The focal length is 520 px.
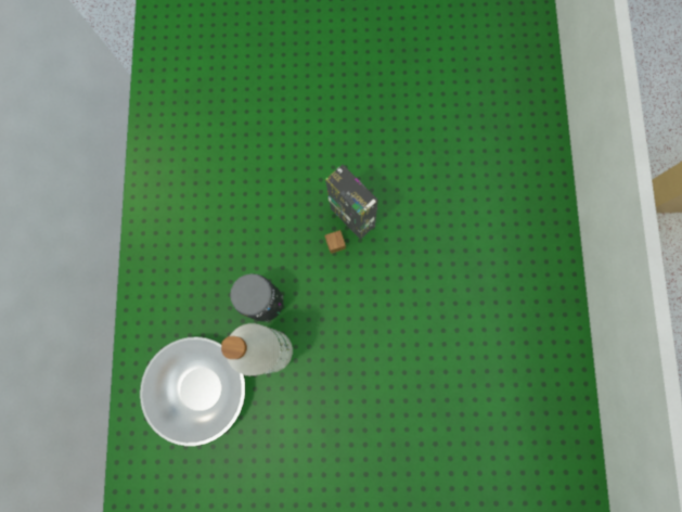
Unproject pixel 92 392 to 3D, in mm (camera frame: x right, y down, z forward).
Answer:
(-737, 404, 1553)

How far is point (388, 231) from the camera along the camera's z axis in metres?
0.995

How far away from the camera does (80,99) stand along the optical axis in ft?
5.014

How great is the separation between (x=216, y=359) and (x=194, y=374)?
0.163 ft

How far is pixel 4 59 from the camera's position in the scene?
1.199m

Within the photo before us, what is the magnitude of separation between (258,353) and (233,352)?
0.076 meters

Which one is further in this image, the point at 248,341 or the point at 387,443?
the point at 387,443

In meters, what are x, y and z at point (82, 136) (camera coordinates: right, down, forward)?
(-0.756, -0.351, 1.535)

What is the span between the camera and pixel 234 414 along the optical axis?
896 mm

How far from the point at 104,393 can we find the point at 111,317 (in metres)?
0.236

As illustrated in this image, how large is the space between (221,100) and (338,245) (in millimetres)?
391

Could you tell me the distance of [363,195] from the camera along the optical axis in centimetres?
83.3

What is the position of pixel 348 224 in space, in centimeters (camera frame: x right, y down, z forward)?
(1.4, -5.9, 97.1)

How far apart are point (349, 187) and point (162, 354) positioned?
44.1cm

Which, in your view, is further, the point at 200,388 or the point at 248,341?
the point at 200,388

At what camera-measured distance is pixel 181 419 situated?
0.929m

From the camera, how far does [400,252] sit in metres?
0.986

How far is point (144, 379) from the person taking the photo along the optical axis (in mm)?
908

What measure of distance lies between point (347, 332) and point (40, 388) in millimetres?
853

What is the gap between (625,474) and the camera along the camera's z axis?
0.835 meters
